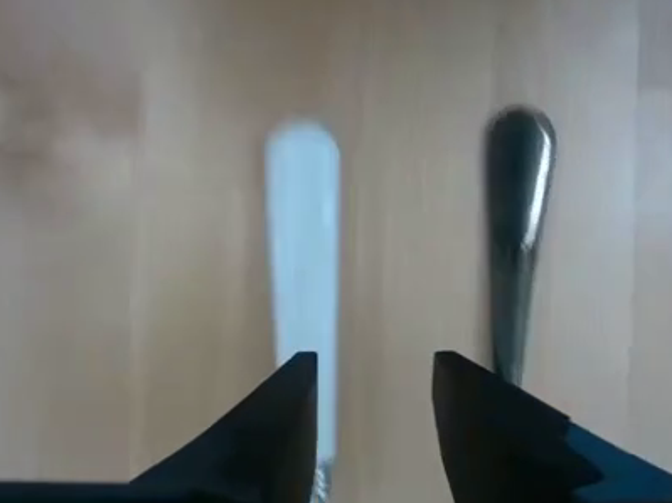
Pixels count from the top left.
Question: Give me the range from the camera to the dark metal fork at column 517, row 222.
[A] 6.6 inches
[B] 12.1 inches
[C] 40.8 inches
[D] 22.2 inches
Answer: [A] 6.6 inches

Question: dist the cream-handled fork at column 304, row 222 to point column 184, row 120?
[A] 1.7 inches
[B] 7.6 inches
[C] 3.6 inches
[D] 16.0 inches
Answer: [A] 1.7 inches

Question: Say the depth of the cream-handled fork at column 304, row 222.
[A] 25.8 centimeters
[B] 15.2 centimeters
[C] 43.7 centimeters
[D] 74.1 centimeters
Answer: [B] 15.2 centimeters

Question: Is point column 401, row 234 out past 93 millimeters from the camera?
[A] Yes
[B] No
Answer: [A] Yes

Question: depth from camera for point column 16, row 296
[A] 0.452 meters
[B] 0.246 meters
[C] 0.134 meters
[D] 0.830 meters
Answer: [C] 0.134 meters

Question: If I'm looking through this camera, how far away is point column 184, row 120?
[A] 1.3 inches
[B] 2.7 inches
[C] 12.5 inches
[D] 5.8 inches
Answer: [D] 5.8 inches

